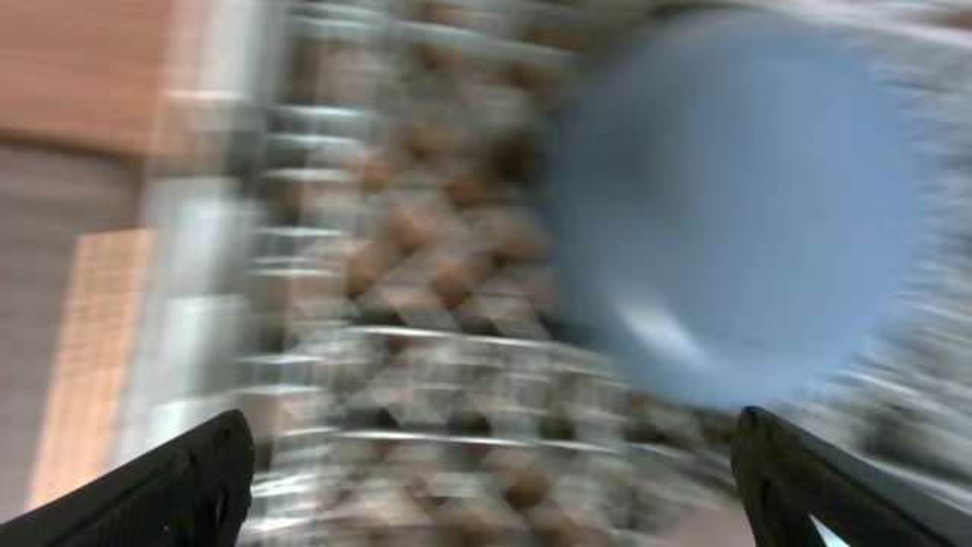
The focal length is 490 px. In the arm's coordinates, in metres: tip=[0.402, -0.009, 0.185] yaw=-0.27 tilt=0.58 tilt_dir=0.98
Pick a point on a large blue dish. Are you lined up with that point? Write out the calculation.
Large blue dish: pixel (746, 198)
Going straight down, the gripper lands at: (417, 371)
Offset right in the picture ≈ 0.129 m
Offset up in the picture ≈ 0.078 m
Picture right, in the arm's axes = (cos(yaw), sin(yaw)) = (cos(-0.27), sin(-0.27)) = (0.964, -0.267)
Picture up, in the arm's axes = (-sin(yaw), cos(yaw)) = (0.267, 0.964)
Move = offset right × picture right + offset up × picture up = 0.129 × (0.964, -0.267) + 0.078 × (0.267, 0.964) = (0.145, 0.041) m
Target = tip + move = (0.402, -0.009) + (0.145, 0.041) = (0.547, 0.032) m
Length of the move = √(0.145² + 0.041²) = 0.151 m
Lined up (within 0.02 m)? 0.151 ≥ 0.02, so no
